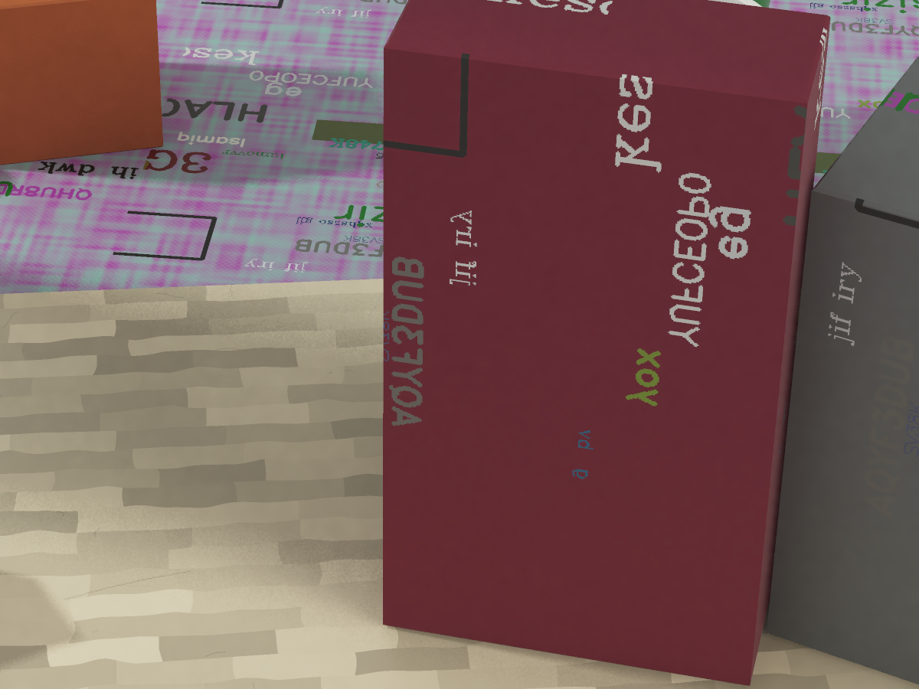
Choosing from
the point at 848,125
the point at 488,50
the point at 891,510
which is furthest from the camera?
the point at 848,125

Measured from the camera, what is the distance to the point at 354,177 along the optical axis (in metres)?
0.892

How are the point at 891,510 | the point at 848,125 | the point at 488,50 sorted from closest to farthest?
the point at 488,50, the point at 891,510, the point at 848,125

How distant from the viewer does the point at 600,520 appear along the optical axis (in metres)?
0.685

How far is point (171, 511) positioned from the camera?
29.76 inches

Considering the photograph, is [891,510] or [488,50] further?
[891,510]

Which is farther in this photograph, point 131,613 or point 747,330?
point 131,613

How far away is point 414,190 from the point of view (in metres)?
0.644

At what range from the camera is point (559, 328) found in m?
0.657

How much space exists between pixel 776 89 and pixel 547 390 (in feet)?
0.315

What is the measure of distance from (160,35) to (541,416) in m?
0.334

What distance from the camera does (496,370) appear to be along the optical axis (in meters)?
0.667

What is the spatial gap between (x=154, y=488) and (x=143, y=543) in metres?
0.023

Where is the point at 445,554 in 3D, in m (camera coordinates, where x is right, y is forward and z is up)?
(-0.003, 0.702, -0.051)

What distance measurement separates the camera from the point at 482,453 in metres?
0.682

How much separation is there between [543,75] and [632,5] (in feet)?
0.110

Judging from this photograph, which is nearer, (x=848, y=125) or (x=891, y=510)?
(x=891, y=510)

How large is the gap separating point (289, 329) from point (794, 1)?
0.256 m

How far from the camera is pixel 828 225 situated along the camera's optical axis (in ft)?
2.125

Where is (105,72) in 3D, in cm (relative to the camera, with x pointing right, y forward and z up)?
(-10.7, 88.4, 8.2)

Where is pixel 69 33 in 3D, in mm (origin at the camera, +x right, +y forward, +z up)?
(-117, 873, 93)

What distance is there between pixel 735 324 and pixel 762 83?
0.059m

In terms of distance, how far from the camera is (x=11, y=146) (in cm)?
89.1
